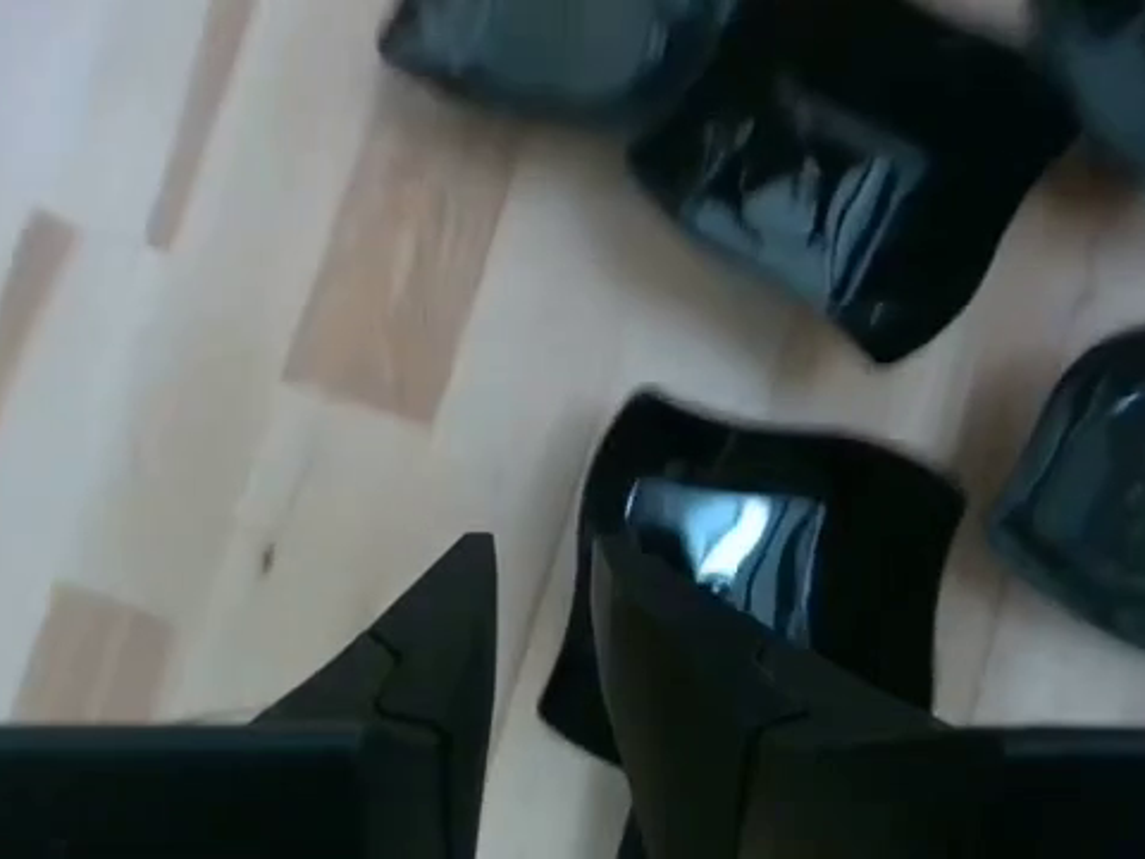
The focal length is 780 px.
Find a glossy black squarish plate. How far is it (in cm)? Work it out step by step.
Location: (1115, 511)
Edges: (1111, 340), (1111, 631)
Size in pixels = 631 − 340 = 291 px
True size ≈ 7.4 cm
Depth = focal length × true size ÷ size in pixels = 780 × 7.4 ÷ 291 = 19.8 cm
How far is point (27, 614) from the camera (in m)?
0.221
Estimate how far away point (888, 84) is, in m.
0.201
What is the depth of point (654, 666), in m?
0.079
